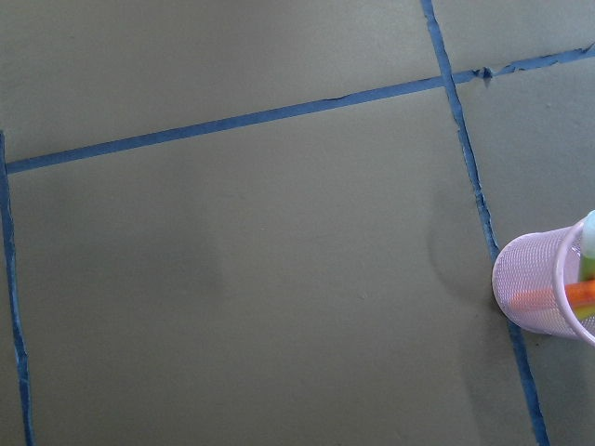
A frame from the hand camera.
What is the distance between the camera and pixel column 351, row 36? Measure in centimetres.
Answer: roughly 39.1 cm
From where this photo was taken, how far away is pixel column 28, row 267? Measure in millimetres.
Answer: roughly 365 mm
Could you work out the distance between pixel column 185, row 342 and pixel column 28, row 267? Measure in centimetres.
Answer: roughly 14.9 cm
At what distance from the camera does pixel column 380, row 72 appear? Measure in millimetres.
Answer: roughly 386 mm
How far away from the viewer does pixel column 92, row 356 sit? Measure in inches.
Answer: roughly 13.9 in
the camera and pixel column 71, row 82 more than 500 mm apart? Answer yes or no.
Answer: no
